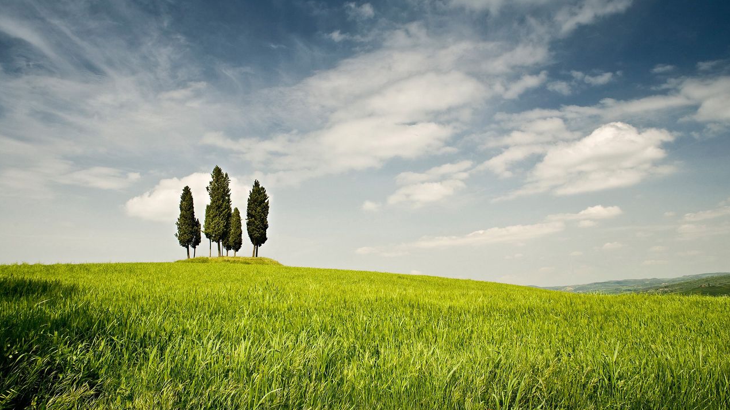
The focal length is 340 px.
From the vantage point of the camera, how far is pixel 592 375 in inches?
111

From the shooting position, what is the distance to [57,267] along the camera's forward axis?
50.8 ft

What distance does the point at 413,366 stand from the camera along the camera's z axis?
2.85 metres

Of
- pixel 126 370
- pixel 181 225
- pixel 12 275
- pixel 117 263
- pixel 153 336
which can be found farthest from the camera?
pixel 181 225

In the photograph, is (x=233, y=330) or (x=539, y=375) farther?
(x=233, y=330)

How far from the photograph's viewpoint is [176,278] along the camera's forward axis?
10852 mm

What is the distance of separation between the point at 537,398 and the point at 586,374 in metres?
0.66

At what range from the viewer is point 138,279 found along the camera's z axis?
9.56m

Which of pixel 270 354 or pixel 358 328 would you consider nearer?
pixel 270 354

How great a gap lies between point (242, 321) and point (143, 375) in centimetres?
146

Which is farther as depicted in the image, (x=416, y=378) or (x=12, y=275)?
(x=12, y=275)

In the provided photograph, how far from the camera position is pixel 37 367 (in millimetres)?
2352

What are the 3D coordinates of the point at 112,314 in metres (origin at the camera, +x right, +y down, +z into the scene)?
(-2.87, 1.26, 3.81)

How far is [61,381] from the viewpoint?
2371mm

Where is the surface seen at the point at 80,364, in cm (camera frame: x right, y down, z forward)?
(-213, 120, 252)

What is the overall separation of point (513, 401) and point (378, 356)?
123 centimetres

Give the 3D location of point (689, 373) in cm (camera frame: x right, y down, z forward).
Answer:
(296, 155, 306)

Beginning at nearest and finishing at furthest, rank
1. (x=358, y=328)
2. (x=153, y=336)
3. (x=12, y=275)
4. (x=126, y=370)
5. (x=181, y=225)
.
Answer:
(x=126, y=370) → (x=153, y=336) → (x=358, y=328) → (x=12, y=275) → (x=181, y=225)

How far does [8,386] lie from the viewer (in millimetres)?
2168

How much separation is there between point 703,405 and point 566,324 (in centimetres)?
267

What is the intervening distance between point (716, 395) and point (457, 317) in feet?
9.28

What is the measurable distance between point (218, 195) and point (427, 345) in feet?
197

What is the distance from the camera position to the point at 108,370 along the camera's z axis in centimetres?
256
